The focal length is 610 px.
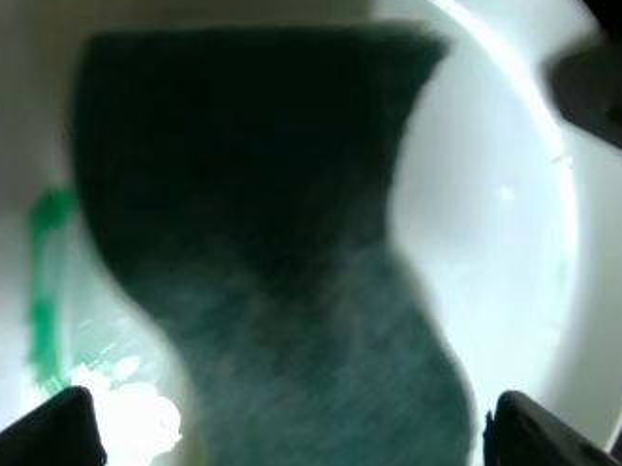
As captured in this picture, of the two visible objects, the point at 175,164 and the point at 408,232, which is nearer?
the point at 175,164

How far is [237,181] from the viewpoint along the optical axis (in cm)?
10.7

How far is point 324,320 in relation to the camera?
11.9 cm

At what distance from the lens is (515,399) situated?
0.296 feet

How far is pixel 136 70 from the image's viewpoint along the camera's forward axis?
102 millimetres

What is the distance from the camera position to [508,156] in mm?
155

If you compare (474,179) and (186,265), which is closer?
(186,265)

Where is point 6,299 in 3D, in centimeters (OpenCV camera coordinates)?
(-6.4, 1.4, 12.7)

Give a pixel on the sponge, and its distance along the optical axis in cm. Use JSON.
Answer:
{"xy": [273, 245], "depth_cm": 11.2}

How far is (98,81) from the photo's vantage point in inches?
4.00

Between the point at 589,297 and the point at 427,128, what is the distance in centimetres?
6.7

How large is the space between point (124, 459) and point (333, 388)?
0.06m

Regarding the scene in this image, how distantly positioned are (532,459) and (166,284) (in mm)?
67

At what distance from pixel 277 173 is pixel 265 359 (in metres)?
0.04

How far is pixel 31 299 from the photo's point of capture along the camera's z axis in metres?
0.13

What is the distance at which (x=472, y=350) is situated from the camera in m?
0.17

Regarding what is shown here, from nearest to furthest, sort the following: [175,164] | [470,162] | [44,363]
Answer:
[175,164] → [44,363] → [470,162]

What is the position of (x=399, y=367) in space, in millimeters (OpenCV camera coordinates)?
(18, 28, 128)
